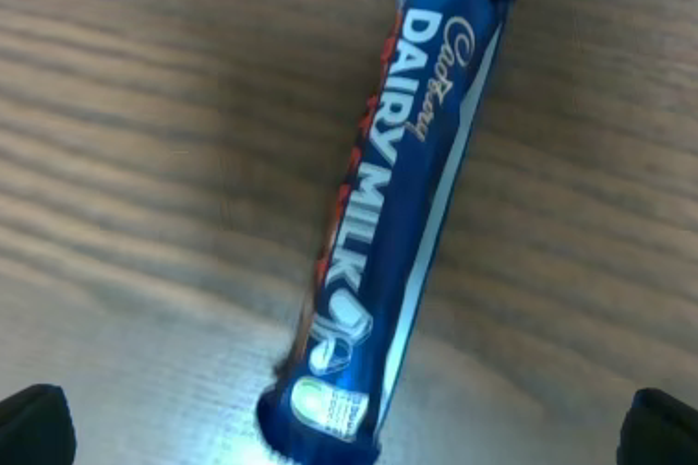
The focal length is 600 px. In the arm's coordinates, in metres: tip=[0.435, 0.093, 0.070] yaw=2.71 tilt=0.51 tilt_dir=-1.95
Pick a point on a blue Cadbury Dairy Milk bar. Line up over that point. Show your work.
Blue Cadbury Dairy Milk bar: at (325, 403)
Spot straight below the gripper: (342, 355)
Error right in the picture ~ -0.004 m
Error up in the picture ~ -0.013 m
Picture right, in the arm's axes = (cos(yaw), sin(yaw)) = (cos(2.71), sin(2.71)) = (-0.908, 0.418)
Picture up, in the arm's axes = (-sin(yaw), cos(yaw)) = (-0.418, -0.908)
Move = error right * picture right + error up * picture up = -0.004 * (-0.908, 0.418) + (-0.013) * (-0.418, -0.908) = (0.009, 0.010) m
Target = tip + move = (0.435, 0.093) + (0.009, 0.010) = (0.444, 0.103) m
Distance to move = sqrt(0.009**2 + 0.010**2) = 0.013 m
Lined up already (within 0.02 m)? 0.013 < 0.02, so yes
